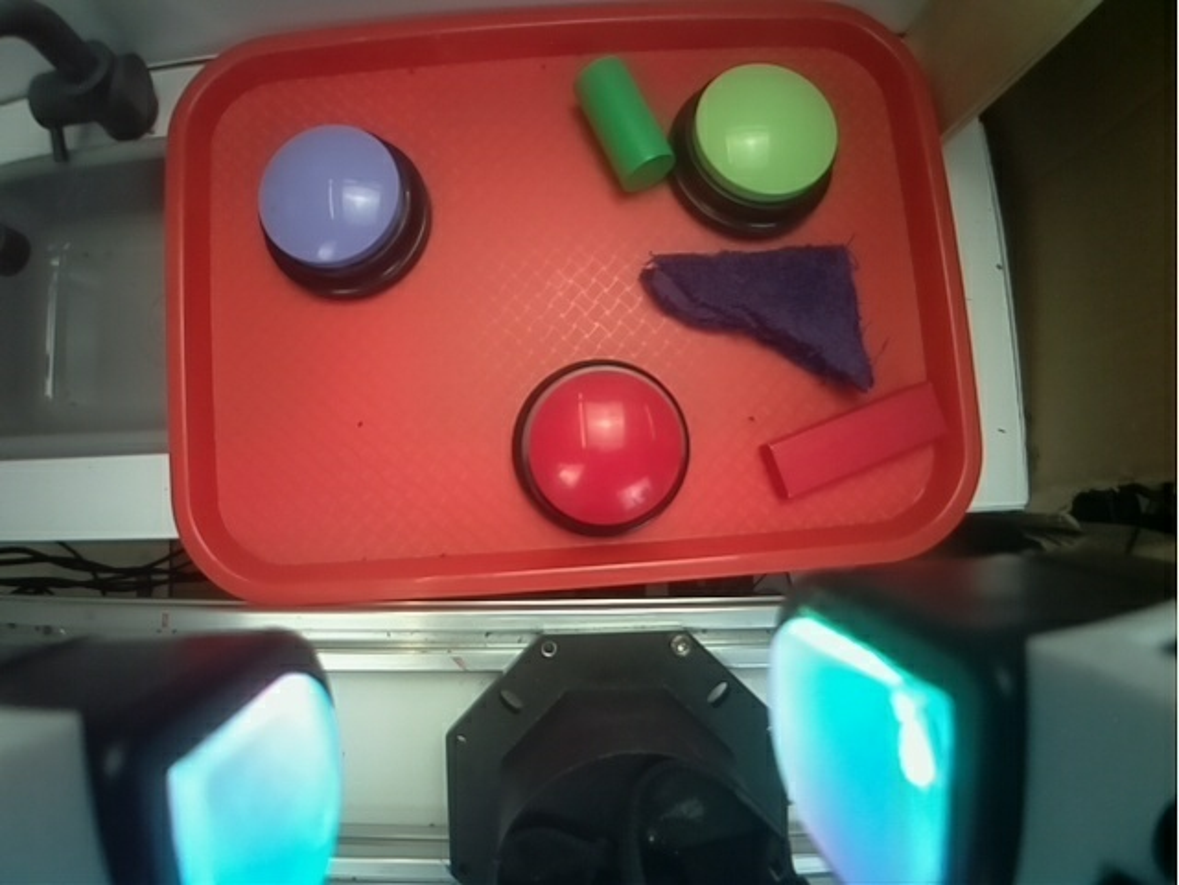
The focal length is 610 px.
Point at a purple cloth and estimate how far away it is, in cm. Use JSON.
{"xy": [787, 295], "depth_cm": 30.3}
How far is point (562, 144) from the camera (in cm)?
32.4
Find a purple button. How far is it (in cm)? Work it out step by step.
Pixel: (328, 194)
Edge pixels: (258, 197), (402, 197)
Size in the image = 402 − 258 = 144 px
True size ≈ 7.1 cm
Depth = focal length × true size / size in the image = 610 × 7.1 / 144 = 30.1 cm
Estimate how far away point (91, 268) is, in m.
0.32
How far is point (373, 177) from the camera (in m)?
0.29
